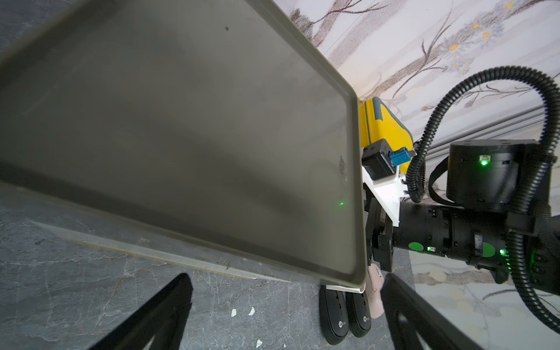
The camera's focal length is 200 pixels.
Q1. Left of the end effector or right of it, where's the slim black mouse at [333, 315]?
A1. I'm going with right.

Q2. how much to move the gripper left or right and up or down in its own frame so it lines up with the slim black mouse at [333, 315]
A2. Move 90 mm right and 294 mm down.

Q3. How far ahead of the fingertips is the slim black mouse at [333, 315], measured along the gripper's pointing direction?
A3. 148 mm forward.

